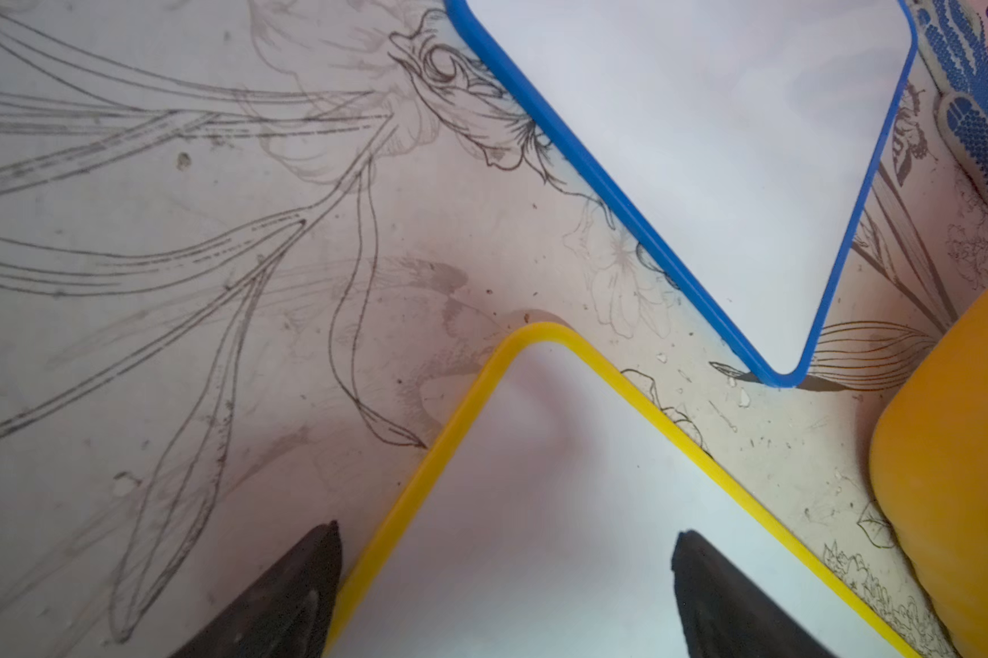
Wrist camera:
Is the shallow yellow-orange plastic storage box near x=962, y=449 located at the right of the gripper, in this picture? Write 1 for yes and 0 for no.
1

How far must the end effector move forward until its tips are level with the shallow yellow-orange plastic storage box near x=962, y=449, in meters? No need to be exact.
0.05 m.

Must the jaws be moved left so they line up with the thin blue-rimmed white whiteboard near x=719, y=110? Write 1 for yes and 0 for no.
0

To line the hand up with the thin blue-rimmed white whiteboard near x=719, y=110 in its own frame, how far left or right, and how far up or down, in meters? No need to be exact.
Right 0.09 m, up 0.09 m.

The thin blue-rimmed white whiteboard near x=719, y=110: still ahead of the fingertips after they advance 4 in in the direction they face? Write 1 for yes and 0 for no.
1

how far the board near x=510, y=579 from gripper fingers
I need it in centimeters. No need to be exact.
2 cm.

